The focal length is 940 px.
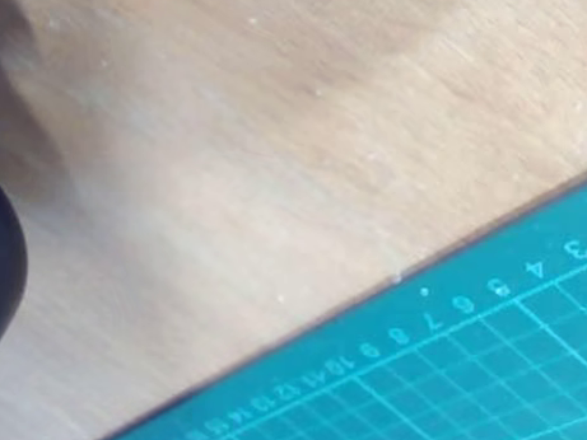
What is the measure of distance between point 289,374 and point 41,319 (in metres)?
0.110

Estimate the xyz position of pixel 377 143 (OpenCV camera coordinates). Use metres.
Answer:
(0.026, -0.024, 0.304)

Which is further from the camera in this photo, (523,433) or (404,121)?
(523,433)

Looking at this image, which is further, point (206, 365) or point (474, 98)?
point (206, 365)

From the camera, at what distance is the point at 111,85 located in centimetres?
31.1

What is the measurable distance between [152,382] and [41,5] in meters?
0.182

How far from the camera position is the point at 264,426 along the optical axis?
407mm

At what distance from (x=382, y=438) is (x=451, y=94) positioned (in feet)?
0.542

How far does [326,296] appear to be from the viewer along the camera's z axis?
354 mm

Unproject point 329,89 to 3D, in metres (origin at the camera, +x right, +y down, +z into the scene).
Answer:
(0.011, -0.040, 0.295)

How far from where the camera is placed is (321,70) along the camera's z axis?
0.292 m

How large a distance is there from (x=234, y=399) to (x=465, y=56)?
187mm

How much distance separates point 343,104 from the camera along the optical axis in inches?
11.74

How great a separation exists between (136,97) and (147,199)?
0.146 feet

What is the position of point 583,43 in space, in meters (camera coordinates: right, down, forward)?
(0.078, -0.048, 0.271)

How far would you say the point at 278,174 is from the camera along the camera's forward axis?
0.321 meters

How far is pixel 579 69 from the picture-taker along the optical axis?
0.276 m

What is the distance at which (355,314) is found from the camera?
1.156 feet

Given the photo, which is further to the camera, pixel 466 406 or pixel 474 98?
pixel 466 406

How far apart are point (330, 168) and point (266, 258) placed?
0.162ft

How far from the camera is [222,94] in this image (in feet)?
1.000
